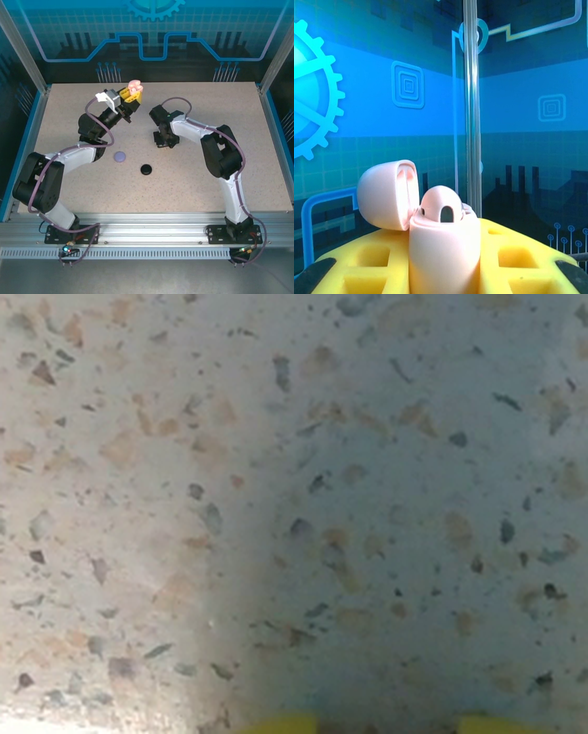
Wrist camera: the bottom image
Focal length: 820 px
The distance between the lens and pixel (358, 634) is 0.092 m.
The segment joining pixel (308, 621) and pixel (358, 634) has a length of 0.006 m.
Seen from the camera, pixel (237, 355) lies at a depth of 0.084 m.
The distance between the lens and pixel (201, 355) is 0.085 m.
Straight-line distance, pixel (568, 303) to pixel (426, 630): 0.038 m.
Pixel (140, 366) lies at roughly 0.086 m from the camera.
